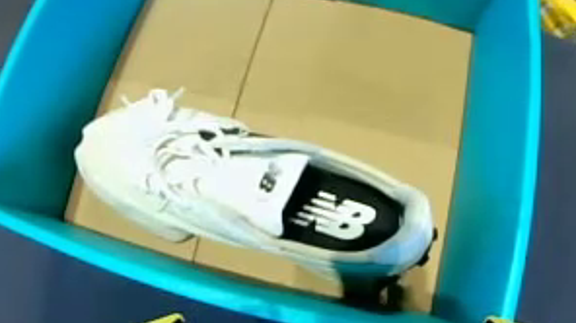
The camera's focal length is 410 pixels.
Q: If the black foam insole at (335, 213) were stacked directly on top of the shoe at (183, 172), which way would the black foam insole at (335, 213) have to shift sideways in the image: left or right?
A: left
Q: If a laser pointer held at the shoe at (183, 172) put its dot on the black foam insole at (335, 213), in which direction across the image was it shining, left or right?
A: right
